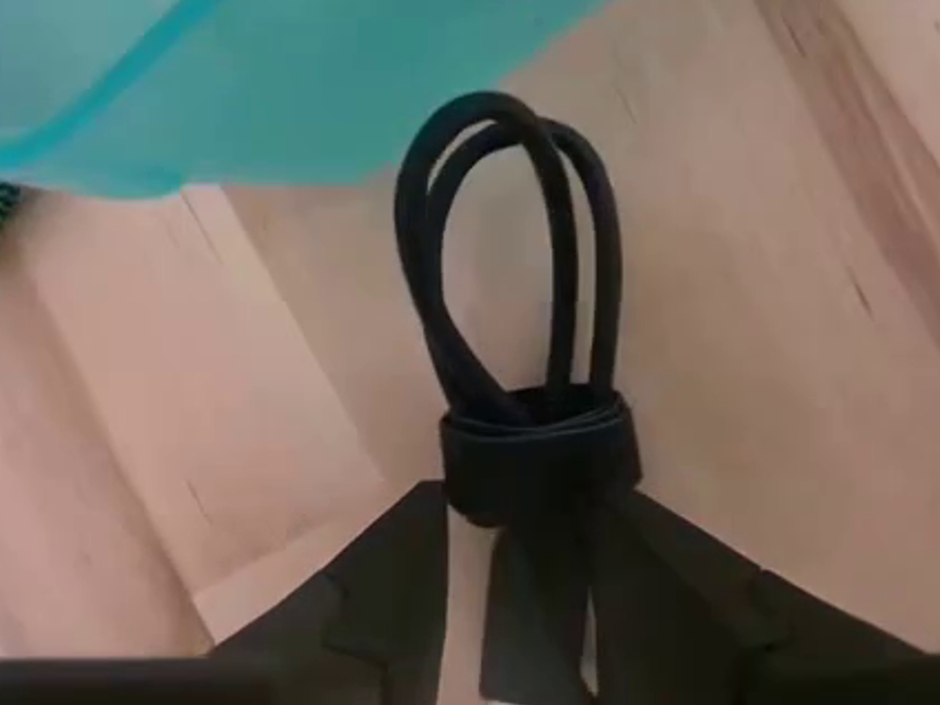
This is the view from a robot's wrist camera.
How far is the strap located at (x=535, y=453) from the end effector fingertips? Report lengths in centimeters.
1.6
